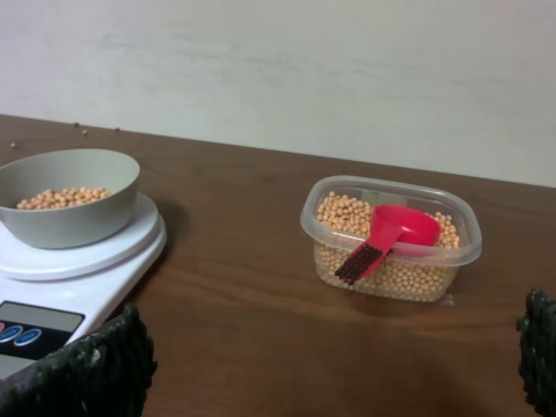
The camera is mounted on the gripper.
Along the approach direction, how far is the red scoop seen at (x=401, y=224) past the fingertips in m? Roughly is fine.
0.23 m
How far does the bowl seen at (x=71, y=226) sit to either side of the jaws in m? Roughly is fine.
0.20 m to the left
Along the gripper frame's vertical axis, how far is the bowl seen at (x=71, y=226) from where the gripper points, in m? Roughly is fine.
0.07 m down
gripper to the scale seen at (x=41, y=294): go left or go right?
left
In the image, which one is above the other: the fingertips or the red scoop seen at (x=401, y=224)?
the red scoop seen at (x=401, y=224)
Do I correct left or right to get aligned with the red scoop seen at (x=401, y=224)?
right
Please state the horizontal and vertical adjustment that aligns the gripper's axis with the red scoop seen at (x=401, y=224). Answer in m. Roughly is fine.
0.07 m to the right, 0.09 m down
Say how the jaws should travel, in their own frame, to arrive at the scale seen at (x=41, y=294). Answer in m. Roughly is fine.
0.22 m to the left, 0.11 m down, 0.16 m forward
